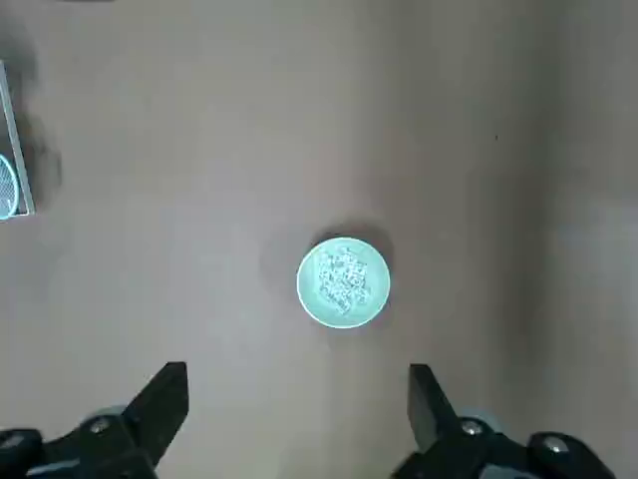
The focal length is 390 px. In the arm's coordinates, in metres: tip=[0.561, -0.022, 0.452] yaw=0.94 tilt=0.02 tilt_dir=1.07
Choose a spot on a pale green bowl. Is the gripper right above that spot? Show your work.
Pale green bowl: at (320, 308)
Going straight down, the gripper lands at: (314, 241)
Gap right in the picture: about 0.009 m
Gap up in the picture: about -0.099 m
Picture right, in the arm's axes = (cos(yaw), sin(yaw)) = (cos(0.94), sin(0.94)) = (0.590, 0.808)
Picture up, in the arm's axes = (-sin(yaw), cos(yaw)) = (-0.808, 0.590)
Move = gap right * picture right + gap up * picture up = 0.009 * (0.590, 0.808) + (-0.099) * (-0.808, 0.590) = (0.085, -0.051) m
New position = tip + move = (0.561, -0.022) + (0.085, -0.051) = (0.646, -0.073) m
Distance to move = sqrt(0.085^2 + (-0.051)^2) = 0.099 m
Lined up (within 0.02 m)? 0.099 >= 0.02, so no
